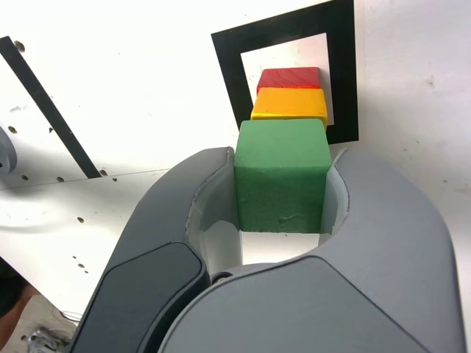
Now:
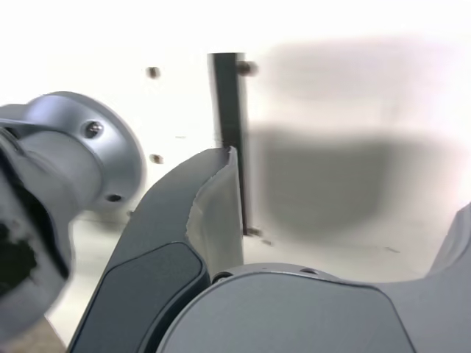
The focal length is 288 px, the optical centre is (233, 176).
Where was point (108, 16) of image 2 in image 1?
out of view
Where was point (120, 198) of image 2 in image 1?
[2, 165]
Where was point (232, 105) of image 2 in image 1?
[27, 76]
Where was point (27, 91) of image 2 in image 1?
out of view
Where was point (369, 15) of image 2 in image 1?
out of view
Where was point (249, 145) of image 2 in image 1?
[56, 104]
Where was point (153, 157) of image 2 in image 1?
[10, 128]
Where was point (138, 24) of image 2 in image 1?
out of view
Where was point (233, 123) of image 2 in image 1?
[36, 89]
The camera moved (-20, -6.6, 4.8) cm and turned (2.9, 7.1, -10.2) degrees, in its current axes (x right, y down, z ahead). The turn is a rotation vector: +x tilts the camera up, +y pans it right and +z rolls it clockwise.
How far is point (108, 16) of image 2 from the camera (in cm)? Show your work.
In image 1: out of view, so can't triangulate
Estimated depth ≈ 17.8 cm
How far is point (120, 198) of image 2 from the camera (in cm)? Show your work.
In image 1: (2, 165)
Lens distortion: small
Corrected for the turn = (2, 165) rotated by (-2.9, -7.1, 10.2) degrees = (-57, 130)
Disparity in x = -57 - 120 = -177 px
Pixels from centre = -57 - 233 = -290 px
Depth = (focal length * move right - pixels from centre * move ahead) / disparity = (288 * (-20) - (-290) * 4.8) / (-177) = (-5760 - (-1392)) / (-177) = -4368 / (-177) = 24.7 cm
